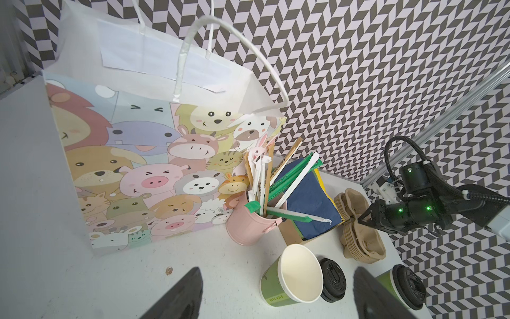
what's the in-plane offset to the gift bag located at (154, 152) from the tool tip's line
Answer: 11.6 cm left, then 2.3 cm up
After going 7.8 cm forward, am I still short of the gift bag located at (154, 152)? Reply YES or NO.
Answer: YES
Quick check: fingertips to the green paper cup located at (296, 264), along the approach axis, how far?
Answer: 16.8 cm
Is the green paper cup located at (296, 264) on the gripper's right or left side?
Answer: right
